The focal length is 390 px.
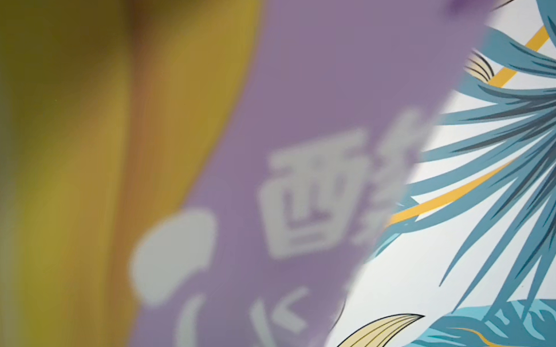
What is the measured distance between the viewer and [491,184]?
1.858 feet

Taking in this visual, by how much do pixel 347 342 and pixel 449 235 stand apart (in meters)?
0.211

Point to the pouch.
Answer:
[253, 163]

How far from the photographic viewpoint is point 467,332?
63.8 centimetres

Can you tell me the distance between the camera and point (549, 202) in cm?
57.6

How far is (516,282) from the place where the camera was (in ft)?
2.011

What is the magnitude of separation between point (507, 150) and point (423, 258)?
0.167 meters

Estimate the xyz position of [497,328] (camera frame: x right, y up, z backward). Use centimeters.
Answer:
(29.7, -20.1, -63.7)

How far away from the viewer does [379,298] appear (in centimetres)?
61.7

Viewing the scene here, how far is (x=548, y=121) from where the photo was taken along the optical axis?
21.36 inches

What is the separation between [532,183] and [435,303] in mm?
196

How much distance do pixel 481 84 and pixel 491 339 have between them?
0.347 m

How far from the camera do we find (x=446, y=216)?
0.579m

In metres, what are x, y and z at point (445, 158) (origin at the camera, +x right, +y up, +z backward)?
(0.207, 0.021, -0.553)

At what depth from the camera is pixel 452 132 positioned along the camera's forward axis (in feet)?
1.778
